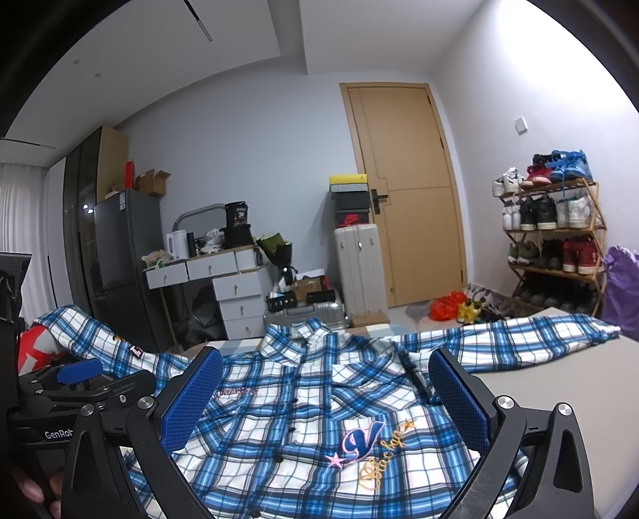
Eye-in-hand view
Which is further into the scene, pixel x=154, y=336 or pixel x=468, y=242?
pixel x=468, y=242

Could you check which is nearer to the camera, pixel x=164, y=226 or pixel x=233, y=287?
pixel x=233, y=287

Estimate how far from the lens pixel x=115, y=236 is. (in m) Number only.
1.33

Does pixel x=230, y=285 fall at a range of less than 2.1 meters from the camera? Yes or no?
yes

Give me the depth of pixel x=227, y=231. (in m) Number only.
1.54

How far is pixel x=230, y=285 to pixel x=468, y=242, in m? Number only.
2.00

